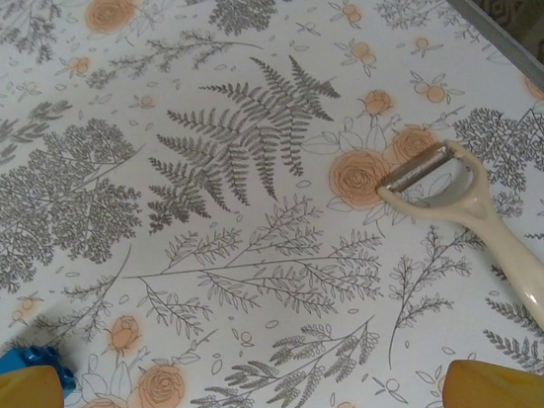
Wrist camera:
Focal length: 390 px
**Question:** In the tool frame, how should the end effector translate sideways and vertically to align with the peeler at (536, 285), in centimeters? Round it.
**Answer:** right by 15, down by 4

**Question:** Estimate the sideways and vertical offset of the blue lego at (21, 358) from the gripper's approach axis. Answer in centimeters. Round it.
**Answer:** left by 12, down by 7

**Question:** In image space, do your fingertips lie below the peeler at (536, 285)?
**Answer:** yes

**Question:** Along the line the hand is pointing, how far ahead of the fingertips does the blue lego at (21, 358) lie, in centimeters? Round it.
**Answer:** 9

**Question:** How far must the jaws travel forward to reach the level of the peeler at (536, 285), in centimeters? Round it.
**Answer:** 10

